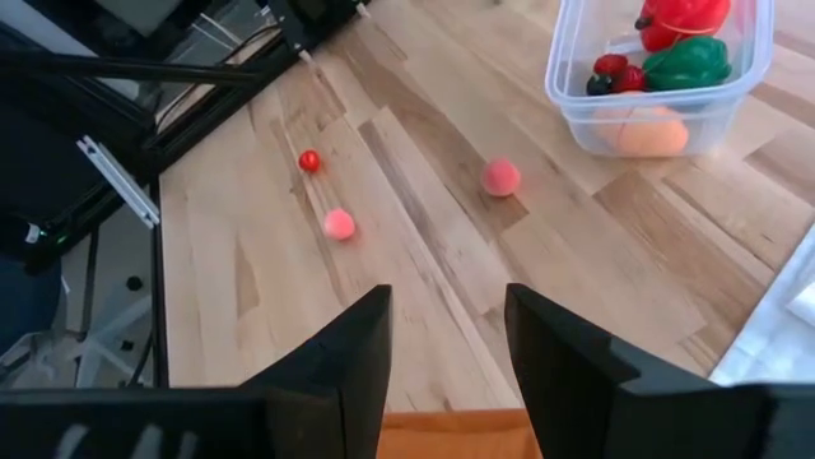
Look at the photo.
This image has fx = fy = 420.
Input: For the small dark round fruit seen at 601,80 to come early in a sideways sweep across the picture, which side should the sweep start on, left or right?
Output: right
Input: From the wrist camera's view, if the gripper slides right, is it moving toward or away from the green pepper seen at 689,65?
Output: toward
